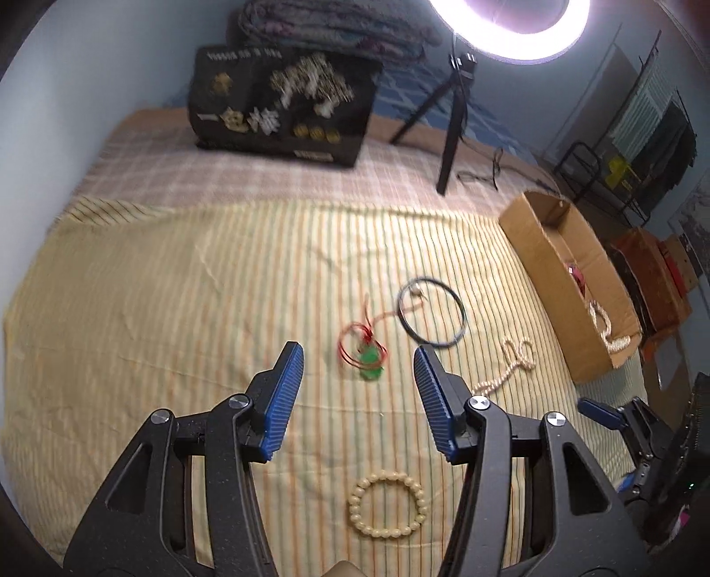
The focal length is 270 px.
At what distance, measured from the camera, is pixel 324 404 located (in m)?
0.18

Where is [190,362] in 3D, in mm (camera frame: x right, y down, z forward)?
(-122, 61, 169)

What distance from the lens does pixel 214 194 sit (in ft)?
0.85

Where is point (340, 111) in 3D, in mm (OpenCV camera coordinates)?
(-18, -195, 274)

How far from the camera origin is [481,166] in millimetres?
444

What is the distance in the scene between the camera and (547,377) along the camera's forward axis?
23.0 centimetres

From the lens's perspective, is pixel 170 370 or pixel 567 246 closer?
pixel 170 370

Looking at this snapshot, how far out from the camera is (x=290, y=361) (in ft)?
0.32

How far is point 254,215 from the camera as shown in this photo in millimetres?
256

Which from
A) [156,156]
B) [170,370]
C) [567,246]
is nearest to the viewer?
[170,370]

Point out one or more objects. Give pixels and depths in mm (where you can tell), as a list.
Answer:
- green pendant [366,355]: 208 mm
- cream bead bracelet [385,503]
- pearl necklace [510,364]
- black ring necklace [432,315]
- yellow striped cloth [155,288]: 188 mm
- box [539,253]: 277 mm

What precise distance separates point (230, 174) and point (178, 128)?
7.09 inches

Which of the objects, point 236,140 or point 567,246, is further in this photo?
point 567,246

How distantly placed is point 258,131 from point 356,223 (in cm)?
17.2

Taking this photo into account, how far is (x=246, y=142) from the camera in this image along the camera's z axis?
295 millimetres

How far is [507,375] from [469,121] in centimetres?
72.1

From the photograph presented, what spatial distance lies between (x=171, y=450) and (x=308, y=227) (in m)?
0.23

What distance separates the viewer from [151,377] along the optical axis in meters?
0.15
